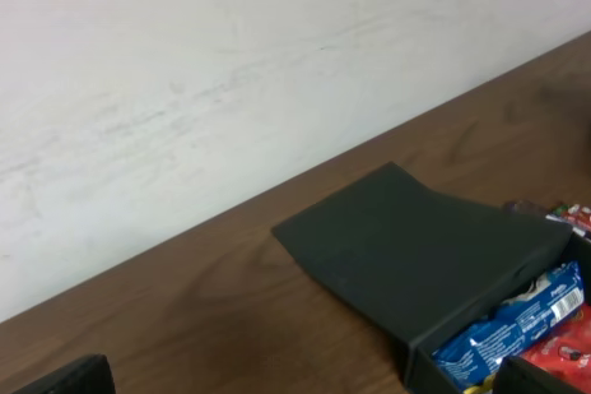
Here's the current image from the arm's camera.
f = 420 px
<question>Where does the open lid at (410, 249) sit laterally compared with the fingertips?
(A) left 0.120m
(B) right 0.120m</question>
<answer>B</answer>
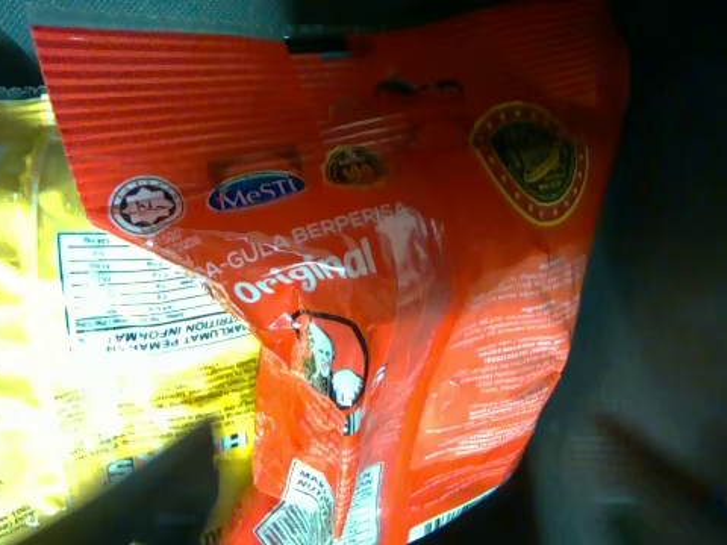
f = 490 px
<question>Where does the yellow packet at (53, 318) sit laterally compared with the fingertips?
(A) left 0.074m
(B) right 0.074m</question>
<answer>A</answer>
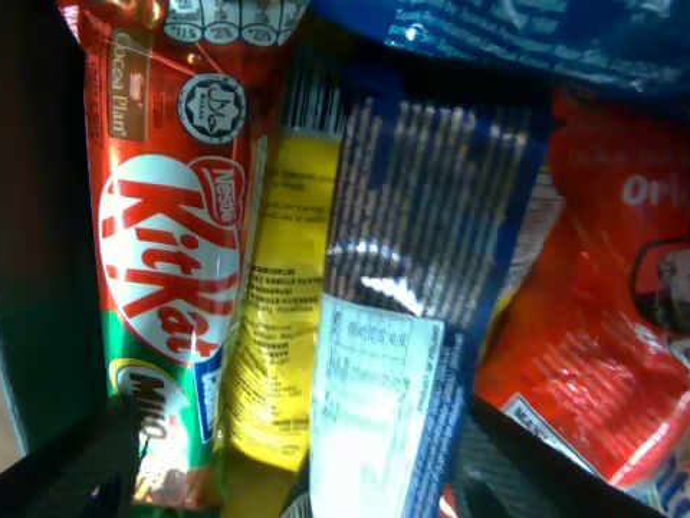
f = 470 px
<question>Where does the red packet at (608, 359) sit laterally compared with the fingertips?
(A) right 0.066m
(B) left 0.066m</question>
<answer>A</answer>
